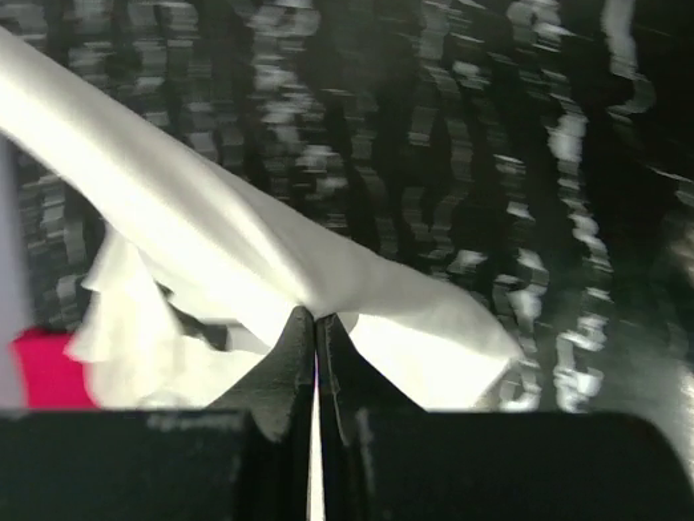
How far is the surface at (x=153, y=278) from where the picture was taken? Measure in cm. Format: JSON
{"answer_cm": 53.4}
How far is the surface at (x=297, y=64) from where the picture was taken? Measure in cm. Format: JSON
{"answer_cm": 43.2}
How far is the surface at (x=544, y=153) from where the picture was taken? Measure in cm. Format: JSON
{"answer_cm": 34.2}
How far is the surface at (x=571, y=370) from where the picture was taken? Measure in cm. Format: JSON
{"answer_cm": 34.8}
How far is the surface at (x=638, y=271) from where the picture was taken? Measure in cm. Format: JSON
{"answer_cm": 32.2}
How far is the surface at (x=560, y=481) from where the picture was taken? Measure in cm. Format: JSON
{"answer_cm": 3.2}
